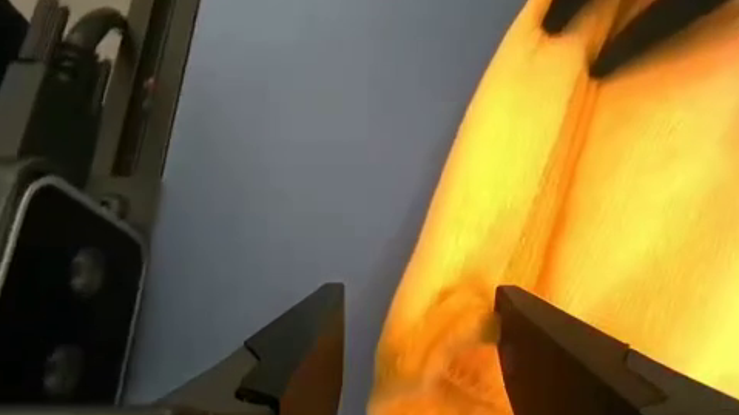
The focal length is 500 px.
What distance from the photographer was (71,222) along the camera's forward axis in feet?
0.35

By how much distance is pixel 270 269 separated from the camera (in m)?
0.14

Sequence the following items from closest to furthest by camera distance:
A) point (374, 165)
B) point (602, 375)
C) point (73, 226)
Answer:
point (602, 375) → point (73, 226) → point (374, 165)

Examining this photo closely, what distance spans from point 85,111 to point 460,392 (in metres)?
0.12

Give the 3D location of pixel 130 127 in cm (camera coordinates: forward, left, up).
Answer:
(15.1, 7.2, 2.4)

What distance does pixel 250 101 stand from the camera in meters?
0.15

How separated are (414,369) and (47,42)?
0.404ft

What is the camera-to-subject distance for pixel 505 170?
14.1 centimetres

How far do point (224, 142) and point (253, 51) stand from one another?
0.107 ft

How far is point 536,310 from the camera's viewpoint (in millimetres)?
88

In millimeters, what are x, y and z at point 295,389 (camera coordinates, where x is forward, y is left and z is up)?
(65, 10, -24)

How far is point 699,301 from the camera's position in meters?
0.14

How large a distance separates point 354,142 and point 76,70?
7.7cm

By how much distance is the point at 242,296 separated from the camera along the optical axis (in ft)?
0.45

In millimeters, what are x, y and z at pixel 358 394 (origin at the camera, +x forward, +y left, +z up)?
(131, 3, -49)

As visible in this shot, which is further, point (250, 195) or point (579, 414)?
point (250, 195)

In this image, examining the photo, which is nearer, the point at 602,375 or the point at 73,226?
the point at 602,375

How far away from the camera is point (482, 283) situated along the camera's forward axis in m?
0.13

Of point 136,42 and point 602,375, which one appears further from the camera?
point 136,42

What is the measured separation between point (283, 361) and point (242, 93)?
106 mm

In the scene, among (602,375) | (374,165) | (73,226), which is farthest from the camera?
(374,165)

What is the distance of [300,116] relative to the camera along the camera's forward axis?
0.15 m
